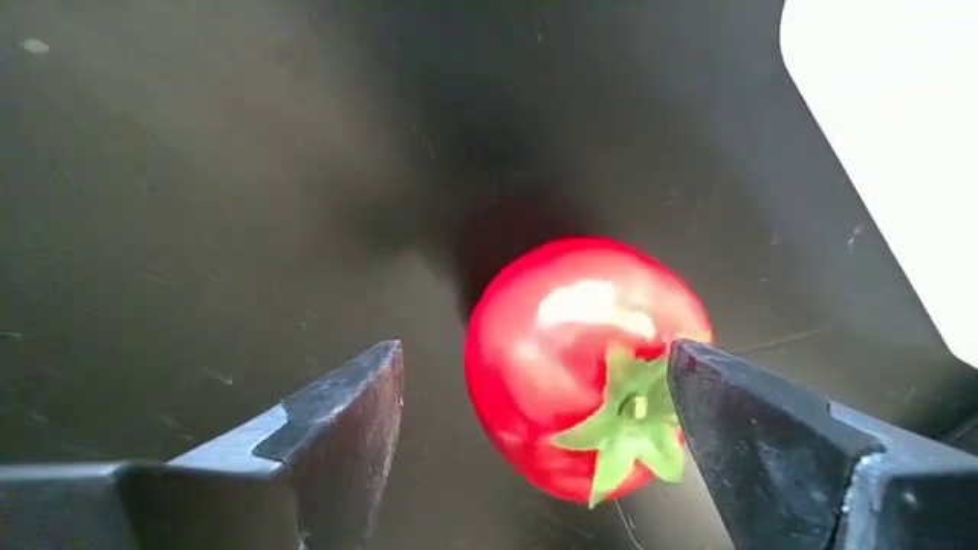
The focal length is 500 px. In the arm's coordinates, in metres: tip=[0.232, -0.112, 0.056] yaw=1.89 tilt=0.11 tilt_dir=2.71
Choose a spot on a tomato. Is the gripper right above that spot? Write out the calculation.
Tomato: at (587, 367)
Spot straight below the gripper: (538, 339)
Error right in the image ≈ 0.012 m
Error up in the image ≈ -0.006 m
Image right, in the arm's axes = (cos(yaw), sin(yaw)) = (cos(1.89), sin(1.89)) = (-0.314, 0.949)
Image up, in the arm's axes = (-sin(yaw), cos(yaw)) = (-0.949, -0.314)
Move = error right · image right + error up · image up = 0.012 · (-0.314, 0.949) + (-0.006) · (-0.949, -0.314) = (0.002, 0.013) m
New position = tip + move = (0.232, -0.112) + (0.002, 0.013) = (0.234, -0.099) m
Distance to move = √(0.002² + 0.013²) = 0.013 m
Lined up (within 0.02 m)? 0.013 < 0.02, so yes
